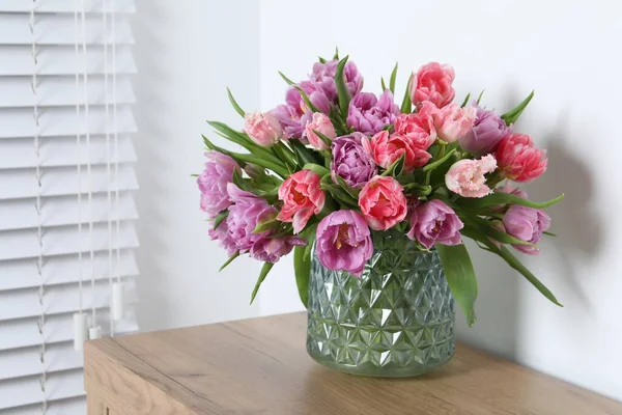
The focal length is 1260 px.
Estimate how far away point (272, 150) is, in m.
1.541
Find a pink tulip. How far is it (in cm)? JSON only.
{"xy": [404, 141], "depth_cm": 139.5}
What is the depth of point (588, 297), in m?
1.523
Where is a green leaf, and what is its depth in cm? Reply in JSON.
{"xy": [504, 200], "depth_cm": 146.1}
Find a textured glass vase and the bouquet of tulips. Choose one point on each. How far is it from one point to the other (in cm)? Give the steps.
Textured glass vase: pixel (383, 312), depth ≈ 150.6 cm
Bouquet of tulips: pixel (374, 177), depth ≈ 138.8 cm
Offset across the image ≈ 15.9 cm
Depth offset = 150.6 − 138.8 = 11.8 cm
Distance = √(offset across the image² + depth offset²) = √(15.9² + 11.8²) = 19.8 cm
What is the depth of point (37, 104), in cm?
205.6
